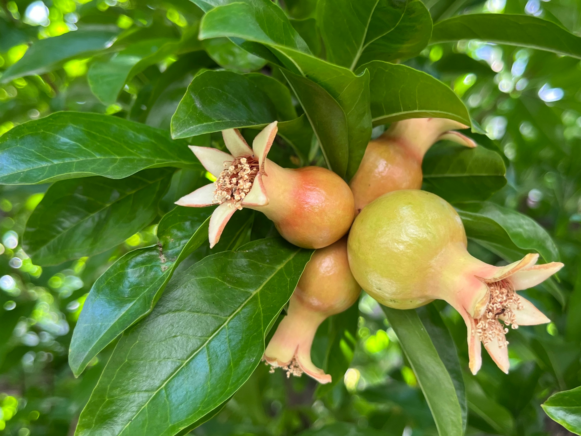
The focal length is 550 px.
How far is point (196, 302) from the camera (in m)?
0.14
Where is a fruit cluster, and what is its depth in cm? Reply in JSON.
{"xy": [375, 246], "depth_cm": 13.5}
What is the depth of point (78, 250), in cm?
17.7
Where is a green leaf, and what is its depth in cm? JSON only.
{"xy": [135, 284], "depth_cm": 13.8}
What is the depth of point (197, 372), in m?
0.13
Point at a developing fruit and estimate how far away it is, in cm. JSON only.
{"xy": [441, 268], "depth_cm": 13.3}
